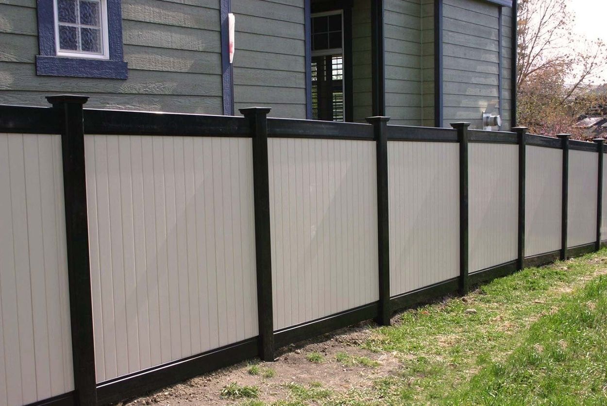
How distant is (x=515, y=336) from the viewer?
547cm

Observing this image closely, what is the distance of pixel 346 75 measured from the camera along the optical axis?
9984 millimetres

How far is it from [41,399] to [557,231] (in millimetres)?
7976

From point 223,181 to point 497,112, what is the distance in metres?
8.41

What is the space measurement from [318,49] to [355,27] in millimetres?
834

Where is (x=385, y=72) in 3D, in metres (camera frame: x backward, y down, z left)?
(-9.27, -1.86, -1.17)

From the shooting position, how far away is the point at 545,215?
361 inches

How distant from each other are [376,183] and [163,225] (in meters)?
2.36

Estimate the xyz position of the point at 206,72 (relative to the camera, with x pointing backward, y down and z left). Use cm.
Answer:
(-646, -130, 97)

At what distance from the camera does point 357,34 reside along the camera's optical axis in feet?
32.5

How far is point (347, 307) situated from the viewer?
5547 mm

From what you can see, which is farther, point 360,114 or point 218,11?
point 360,114

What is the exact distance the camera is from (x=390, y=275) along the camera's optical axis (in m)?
6.02

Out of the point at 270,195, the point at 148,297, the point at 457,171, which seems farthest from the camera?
the point at 457,171

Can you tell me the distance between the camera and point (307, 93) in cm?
758

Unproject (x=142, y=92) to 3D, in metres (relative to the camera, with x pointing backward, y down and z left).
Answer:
(-5.93, -1.01, 1.47)

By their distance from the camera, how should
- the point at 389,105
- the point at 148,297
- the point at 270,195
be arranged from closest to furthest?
1. the point at 148,297
2. the point at 270,195
3. the point at 389,105

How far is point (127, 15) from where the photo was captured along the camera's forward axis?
5.82 meters

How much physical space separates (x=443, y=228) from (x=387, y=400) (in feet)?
10.2

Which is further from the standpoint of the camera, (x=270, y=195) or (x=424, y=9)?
(x=424, y=9)

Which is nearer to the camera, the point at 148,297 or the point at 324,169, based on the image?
the point at 148,297

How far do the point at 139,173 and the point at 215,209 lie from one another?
650 millimetres

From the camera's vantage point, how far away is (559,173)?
31.0ft
